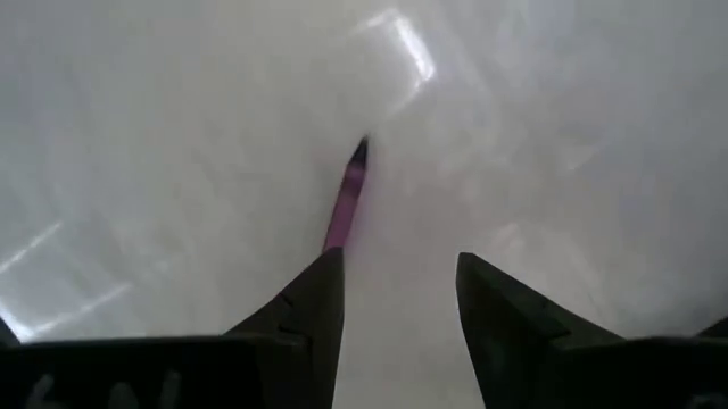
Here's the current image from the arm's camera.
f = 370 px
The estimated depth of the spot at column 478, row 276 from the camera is 8.6 centimeters.
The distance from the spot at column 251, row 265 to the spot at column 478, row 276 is 9.3 centimeters.
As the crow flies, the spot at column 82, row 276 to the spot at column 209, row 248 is 5.1 centimeters.
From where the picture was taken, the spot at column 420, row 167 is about 14.4 centimeters away.
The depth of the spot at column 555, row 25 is 14.2 centimeters.
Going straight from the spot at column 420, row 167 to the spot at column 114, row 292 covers 13.0 centimeters.
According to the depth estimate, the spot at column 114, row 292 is 14.2 centimeters from the camera.
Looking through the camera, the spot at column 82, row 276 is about 14.1 centimeters away.
